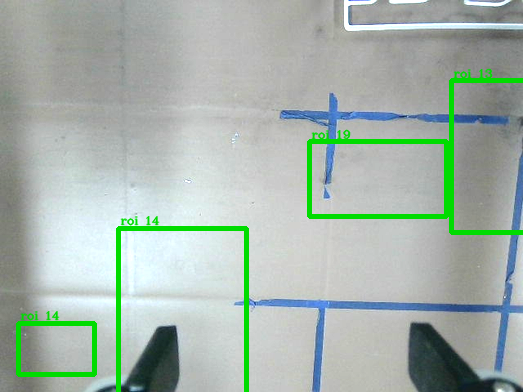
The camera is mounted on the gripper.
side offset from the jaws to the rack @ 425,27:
0.178 metres right
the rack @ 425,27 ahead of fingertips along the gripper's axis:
0.314 metres
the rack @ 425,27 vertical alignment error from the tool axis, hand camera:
0.224 metres up
